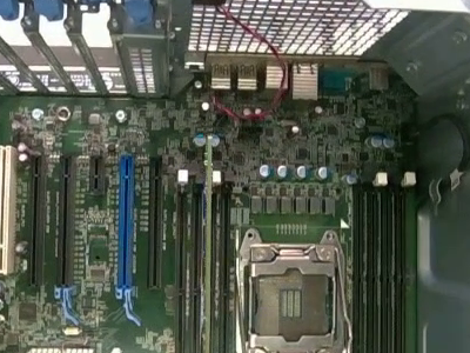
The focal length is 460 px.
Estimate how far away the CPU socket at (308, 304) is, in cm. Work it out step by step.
True size ~ 7.5 cm
Edge pixels: (240, 304), (346, 304)
Size in pixels = 346 - 240 = 106 px
Distance from the camera = focal length * true size / size in pixels = 460 * 7.5 / 106 = 32.5 cm
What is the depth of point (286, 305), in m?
0.322
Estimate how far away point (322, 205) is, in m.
0.326
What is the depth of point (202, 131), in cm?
32.8
